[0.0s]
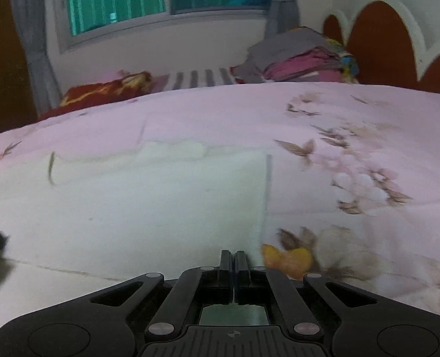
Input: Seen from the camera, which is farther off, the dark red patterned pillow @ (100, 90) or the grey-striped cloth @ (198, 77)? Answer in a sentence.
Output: Depth comparison of the dark red patterned pillow @ (100, 90) and the grey-striped cloth @ (198, 77): the farther is the grey-striped cloth.
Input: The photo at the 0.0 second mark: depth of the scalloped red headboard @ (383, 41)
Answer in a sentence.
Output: Measured from the camera, the scalloped red headboard @ (383, 41) is 87.0 centimeters away.
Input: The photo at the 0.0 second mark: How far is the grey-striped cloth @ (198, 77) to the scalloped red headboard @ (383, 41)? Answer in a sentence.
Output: The 3D distance between the grey-striped cloth @ (198, 77) and the scalloped red headboard @ (383, 41) comes to 109.6 centimeters.
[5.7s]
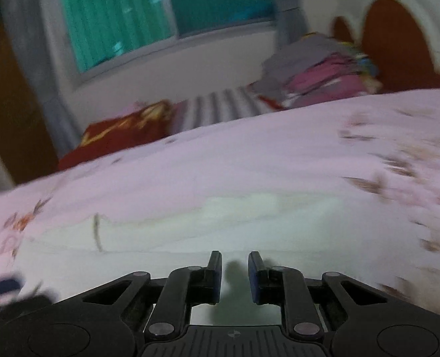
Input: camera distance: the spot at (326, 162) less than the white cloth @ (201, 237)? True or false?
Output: false
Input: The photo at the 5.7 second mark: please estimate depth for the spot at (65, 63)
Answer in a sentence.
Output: The range from the camera to the spot at (65, 63) is 143.3 centimeters.
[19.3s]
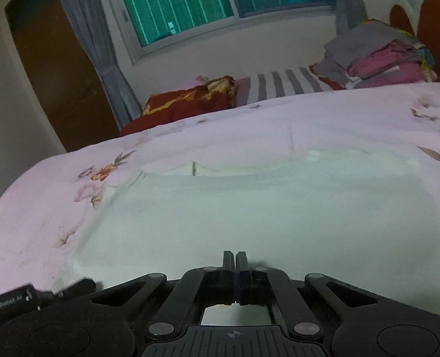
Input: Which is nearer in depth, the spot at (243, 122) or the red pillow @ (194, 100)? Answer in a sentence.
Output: Out of the spot at (243, 122) and the red pillow @ (194, 100), closest to the camera is the spot at (243, 122).
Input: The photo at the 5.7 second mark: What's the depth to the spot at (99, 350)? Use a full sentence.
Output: The distance between the camera and the spot at (99, 350) comes out to 4.2 centimeters.
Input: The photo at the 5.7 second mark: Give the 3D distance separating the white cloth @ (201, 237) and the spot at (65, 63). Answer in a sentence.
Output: The estimated distance from the spot at (65, 63) to the white cloth @ (201, 237) is 191.9 centimeters.
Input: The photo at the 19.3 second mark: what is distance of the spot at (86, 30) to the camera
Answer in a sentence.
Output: The spot at (86, 30) appears at a camera distance of 138.1 centimeters.
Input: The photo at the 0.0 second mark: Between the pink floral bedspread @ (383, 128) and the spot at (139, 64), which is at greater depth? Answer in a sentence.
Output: Comparing the spot at (139, 64) and the pink floral bedspread @ (383, 128), the more distant object is the spot at (139, 64).
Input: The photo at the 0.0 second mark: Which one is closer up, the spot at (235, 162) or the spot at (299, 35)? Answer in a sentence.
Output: Between the spot at (235, 162) and the spot at (299, 35), the lens is nearest to the spot at (235, 162).
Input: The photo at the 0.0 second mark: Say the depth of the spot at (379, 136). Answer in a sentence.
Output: The range from the camera to the spot at (379, 136) is 27.0 centimeters.
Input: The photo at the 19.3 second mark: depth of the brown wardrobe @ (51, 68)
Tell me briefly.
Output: The brown wardrobe @ (51, 68) sits 166.0 centimeters from the camera.
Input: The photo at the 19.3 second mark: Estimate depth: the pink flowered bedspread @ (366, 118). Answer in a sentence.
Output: The camera is separated from the pink flowered bedspread @ (366, 118) by 29.7 centimeters.
